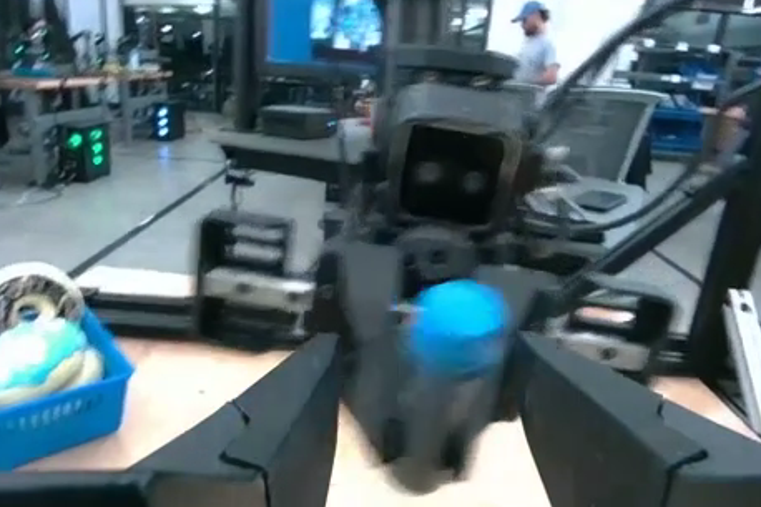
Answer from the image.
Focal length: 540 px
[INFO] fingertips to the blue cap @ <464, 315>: 1 cm.
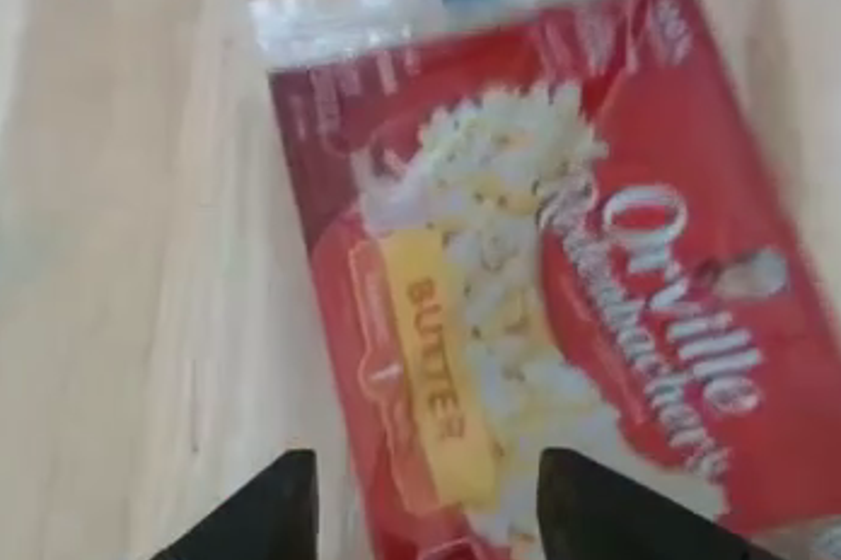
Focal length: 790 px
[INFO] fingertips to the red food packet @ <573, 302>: 8 cm.
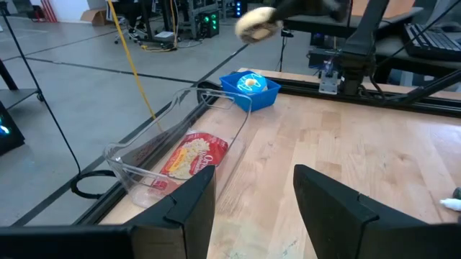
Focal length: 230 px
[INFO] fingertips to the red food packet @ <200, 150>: 35 cm.
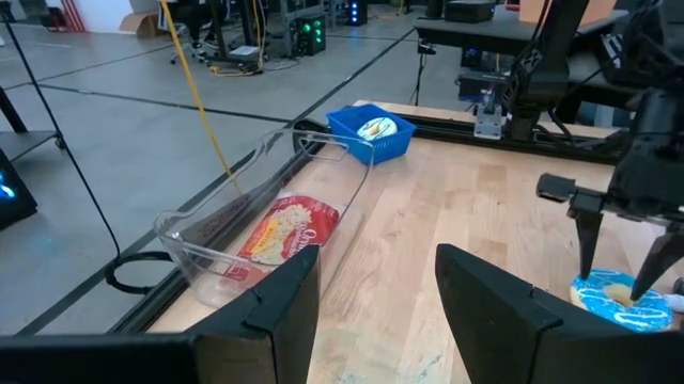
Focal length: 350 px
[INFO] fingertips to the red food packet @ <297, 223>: 35 cm.
